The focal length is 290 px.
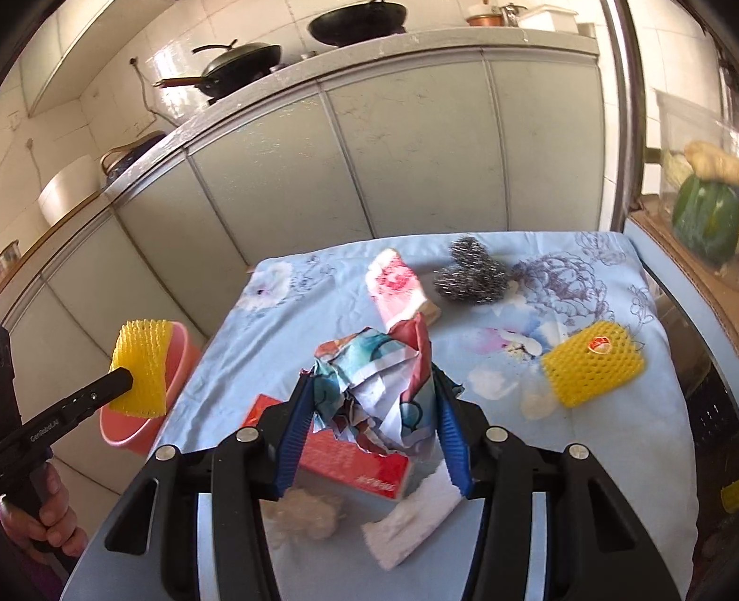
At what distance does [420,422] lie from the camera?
0.299 feet

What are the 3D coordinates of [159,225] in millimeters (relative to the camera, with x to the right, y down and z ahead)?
(-663, -239, 719)

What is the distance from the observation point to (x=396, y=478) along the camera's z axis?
15.0 centimetres

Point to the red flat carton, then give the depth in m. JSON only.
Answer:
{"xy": [352, 458], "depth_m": 0.166}

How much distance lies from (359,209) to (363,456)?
66.9cm

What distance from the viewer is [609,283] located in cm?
20.7

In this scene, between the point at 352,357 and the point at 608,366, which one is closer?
the point at 352,357

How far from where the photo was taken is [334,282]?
1.111 ft

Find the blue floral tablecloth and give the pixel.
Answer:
[606, 442]

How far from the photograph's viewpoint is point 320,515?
0.14 m

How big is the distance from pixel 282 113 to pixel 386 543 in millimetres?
759

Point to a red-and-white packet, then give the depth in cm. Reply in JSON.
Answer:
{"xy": [399, 289], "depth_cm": 26.3}

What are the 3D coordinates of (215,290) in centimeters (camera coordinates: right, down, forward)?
(-53.1, -3.7, 90.4)

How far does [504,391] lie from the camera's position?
0.19 metres

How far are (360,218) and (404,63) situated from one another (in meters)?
0.42

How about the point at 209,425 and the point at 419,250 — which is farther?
the point at 419,250

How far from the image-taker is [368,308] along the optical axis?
29.5cm

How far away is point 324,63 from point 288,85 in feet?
0.31

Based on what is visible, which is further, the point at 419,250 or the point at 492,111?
the point at 492,111

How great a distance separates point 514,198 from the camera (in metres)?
0.71
